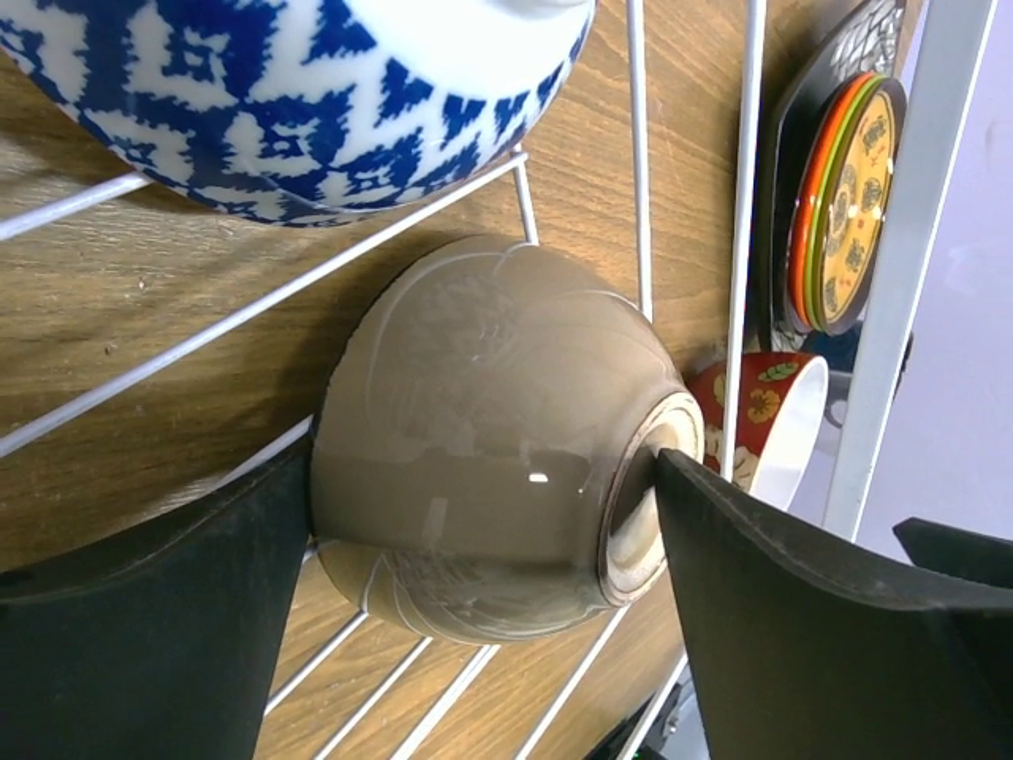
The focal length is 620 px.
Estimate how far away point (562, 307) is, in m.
0.140
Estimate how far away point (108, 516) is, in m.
0.134
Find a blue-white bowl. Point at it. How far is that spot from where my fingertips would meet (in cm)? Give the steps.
Where the fingertips would meet: at (484, 465), depth ≈ 14.9 cm
Blue-white bowl: at (279, 111), depth ≈ 8.3 cm
Ahead = object depth - fingertip depth = 8.3 - 14.9 = -6.6 cm
Right of the fingertips ≈ -2.5 cm
Down from the fingertips ≈ -5.6 cm
Straight-line distance = √(ahead² + right² + down²) = √((-6.6)² + (-2.5)² + (-5.6)²) = 9.0 cm
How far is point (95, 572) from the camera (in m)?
0.078
